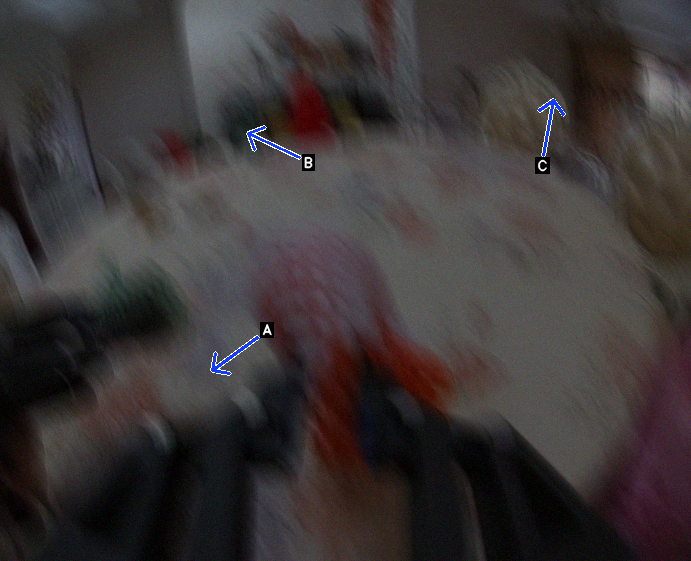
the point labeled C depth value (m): 0.868
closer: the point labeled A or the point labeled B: point labeled A
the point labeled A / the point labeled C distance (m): 1.442
